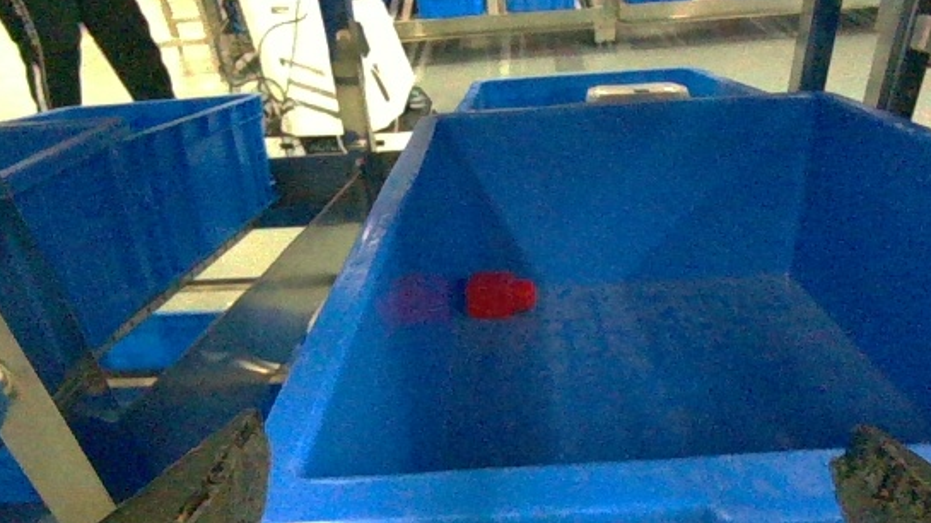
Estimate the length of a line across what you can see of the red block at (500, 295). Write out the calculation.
Real span ~ 4.2 cm
Endpoints: (498, 272), (502, 318)
Span in pixels = sqrt((502 - 498)**2 + (318 - 272)**2) = 46 px
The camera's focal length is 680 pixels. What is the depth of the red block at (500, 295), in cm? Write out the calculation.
Depth = focal length * real span / span in pixels = 680 * 4.2 / 46 = 62.1 cm
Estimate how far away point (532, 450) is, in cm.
46.0
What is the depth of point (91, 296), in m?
0.571
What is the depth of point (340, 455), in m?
0.220
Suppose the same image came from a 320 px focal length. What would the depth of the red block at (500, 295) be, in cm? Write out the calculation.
Depth = focal length * real span / span in pixels = 320 * 4.2 / 46 = 29.2 cm
